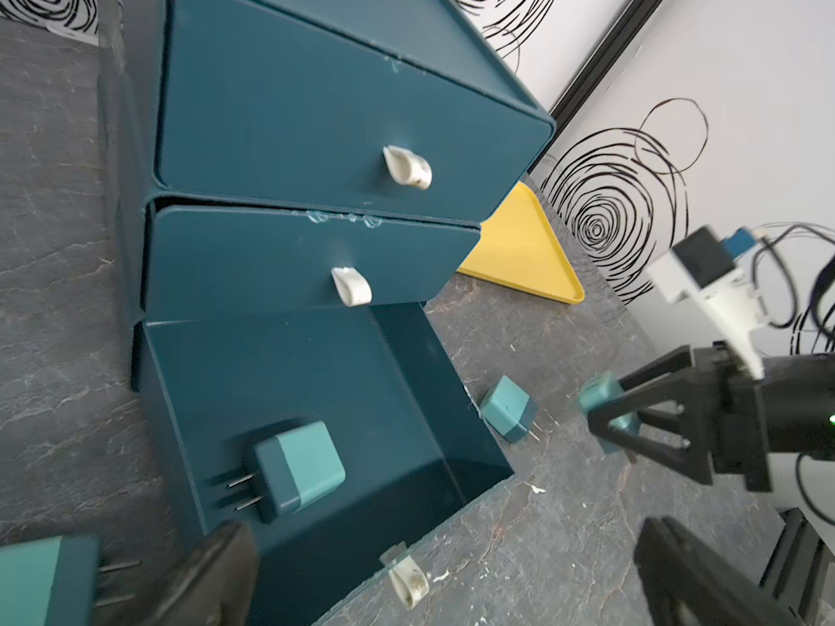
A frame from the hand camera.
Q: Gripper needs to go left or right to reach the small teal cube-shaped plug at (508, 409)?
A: right
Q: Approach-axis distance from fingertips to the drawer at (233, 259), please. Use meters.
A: 0.118 meters
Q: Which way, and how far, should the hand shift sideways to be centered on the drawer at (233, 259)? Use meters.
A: left by 0.098 meters
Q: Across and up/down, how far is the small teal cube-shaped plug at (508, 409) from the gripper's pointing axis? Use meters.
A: right by 0.058 meters, down by 0.163 meters
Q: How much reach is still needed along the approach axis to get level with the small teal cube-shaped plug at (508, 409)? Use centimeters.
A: 23.2 centimeters
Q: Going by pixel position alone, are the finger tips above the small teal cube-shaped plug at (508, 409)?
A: no
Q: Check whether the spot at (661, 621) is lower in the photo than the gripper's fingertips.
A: yes
